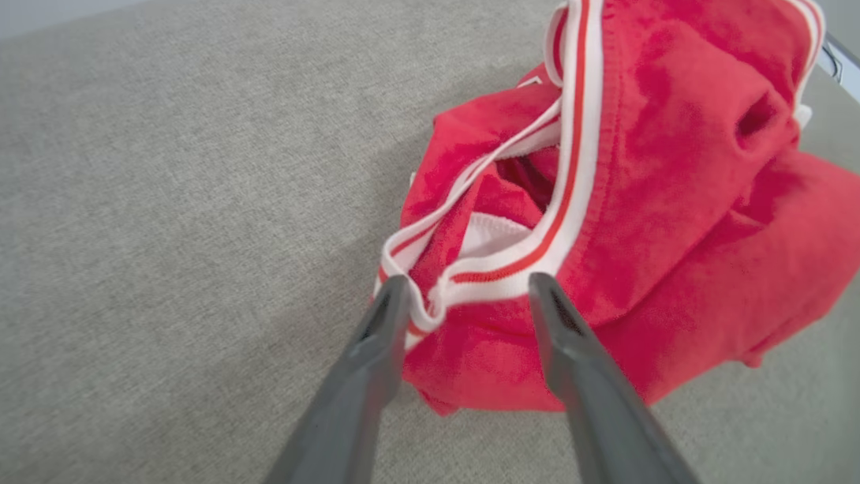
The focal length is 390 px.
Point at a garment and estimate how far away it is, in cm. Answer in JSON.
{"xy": [616, 177], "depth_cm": 13.2}
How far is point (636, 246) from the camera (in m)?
0.126
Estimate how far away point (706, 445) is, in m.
0.181
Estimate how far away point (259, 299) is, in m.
0.149
